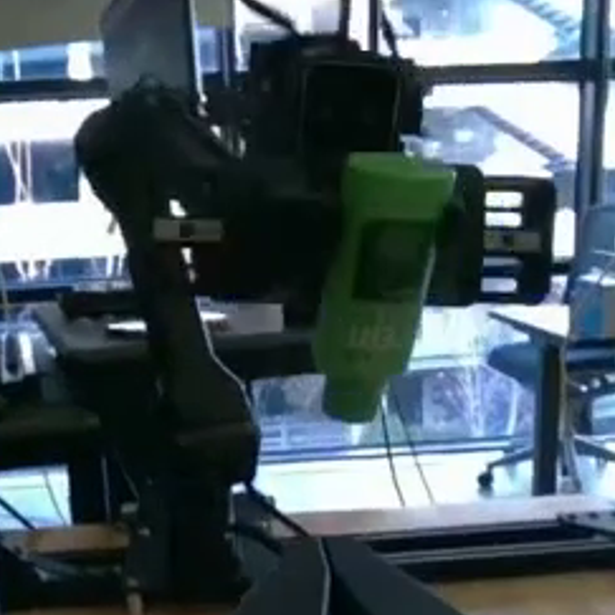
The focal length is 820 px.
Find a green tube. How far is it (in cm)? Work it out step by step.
Pixel: (396, 186)
Edge pixels: (338, 419), (404, 154)
Size in pixels = √((404 - 338)² + (419 - 154)²) = 273 px
True size ≈ 9.9 cm
Depth = focal length · true size / size in pixels = 820 · 9.9 / 273 = 29.7 cm
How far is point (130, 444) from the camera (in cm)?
100.8
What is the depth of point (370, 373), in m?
0.30
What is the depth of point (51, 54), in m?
3.23
